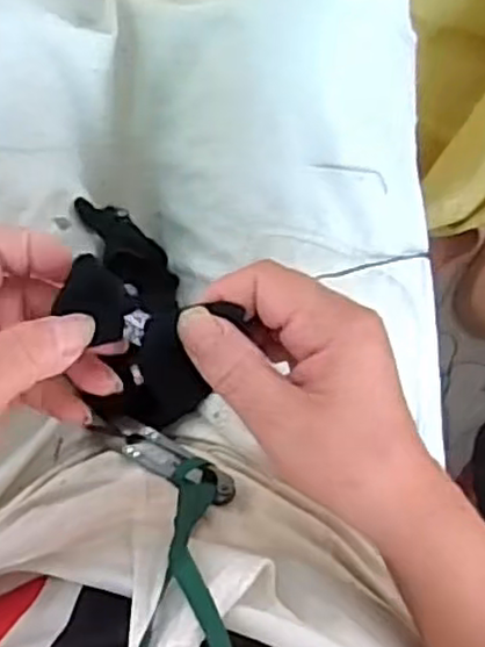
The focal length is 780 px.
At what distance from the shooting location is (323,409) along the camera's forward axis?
1.003 ft

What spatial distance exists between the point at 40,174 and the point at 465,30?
1.536 feet

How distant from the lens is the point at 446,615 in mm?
327

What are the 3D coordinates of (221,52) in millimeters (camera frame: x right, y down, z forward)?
(-14, -144, 459)

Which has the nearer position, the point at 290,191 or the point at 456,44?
the point at 290,191

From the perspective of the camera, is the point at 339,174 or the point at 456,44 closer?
the point at 339,174

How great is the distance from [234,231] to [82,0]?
178 mm

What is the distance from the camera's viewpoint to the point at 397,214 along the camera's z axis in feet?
1.512

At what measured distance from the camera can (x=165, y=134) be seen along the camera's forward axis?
19.30 inches

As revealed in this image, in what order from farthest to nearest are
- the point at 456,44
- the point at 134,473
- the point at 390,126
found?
the point at 456,44
the point at 390,126
the point at 134,473

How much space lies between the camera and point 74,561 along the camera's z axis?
0.348 metres

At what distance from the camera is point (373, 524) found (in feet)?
1.022

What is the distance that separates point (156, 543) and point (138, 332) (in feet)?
0.299

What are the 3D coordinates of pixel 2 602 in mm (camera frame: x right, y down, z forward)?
(-107, 124, 328)

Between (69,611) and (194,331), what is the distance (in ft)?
0.425

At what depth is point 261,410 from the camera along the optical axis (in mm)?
307

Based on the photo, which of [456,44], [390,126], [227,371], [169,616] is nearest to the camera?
[169,616]

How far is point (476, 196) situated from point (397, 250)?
285 millimetres

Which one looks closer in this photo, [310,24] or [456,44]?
[310,24]

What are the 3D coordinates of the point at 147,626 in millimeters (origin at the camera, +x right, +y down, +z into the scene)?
(-35, 114, 279)

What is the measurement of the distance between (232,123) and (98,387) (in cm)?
18.3

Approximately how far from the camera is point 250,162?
445mm

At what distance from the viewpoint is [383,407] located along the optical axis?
31.0 centimetres
